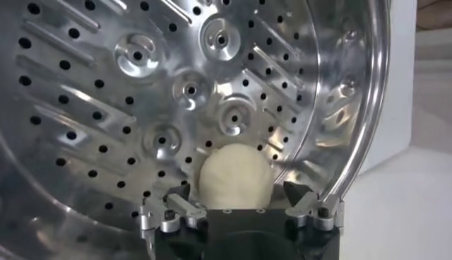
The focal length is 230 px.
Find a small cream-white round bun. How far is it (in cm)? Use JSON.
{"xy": [236, 177], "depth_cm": 23.2}
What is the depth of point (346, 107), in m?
0.23
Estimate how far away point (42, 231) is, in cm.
16.2
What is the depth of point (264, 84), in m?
0.24
